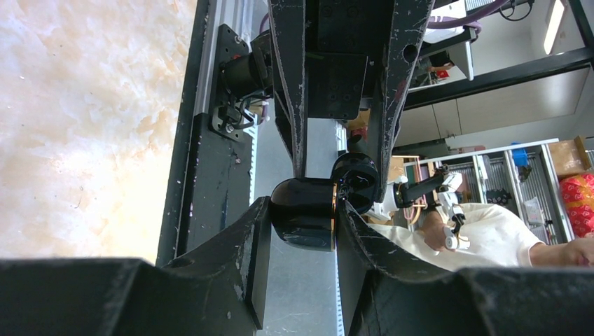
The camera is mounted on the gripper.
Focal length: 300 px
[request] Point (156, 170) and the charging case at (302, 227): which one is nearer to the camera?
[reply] The charging case at (302, 227).
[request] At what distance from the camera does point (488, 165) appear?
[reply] 353 centimeters.
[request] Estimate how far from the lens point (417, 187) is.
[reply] 113 centimeters.
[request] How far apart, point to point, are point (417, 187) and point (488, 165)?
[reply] 297 centimeters.
